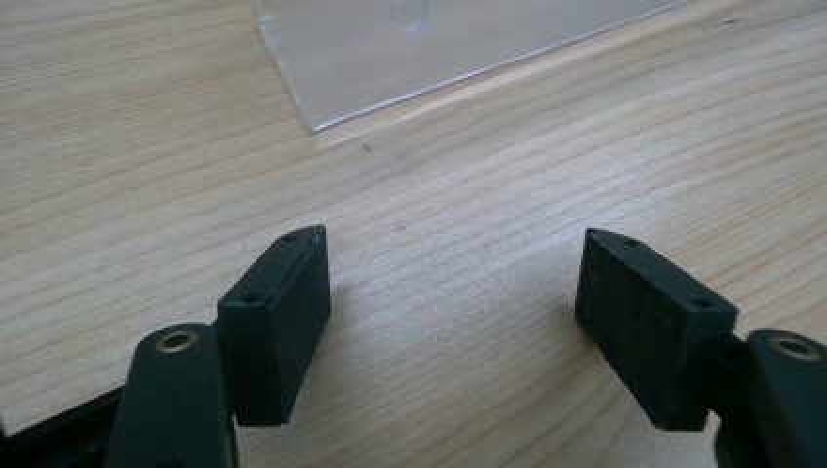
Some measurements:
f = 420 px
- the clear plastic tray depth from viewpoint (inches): 6
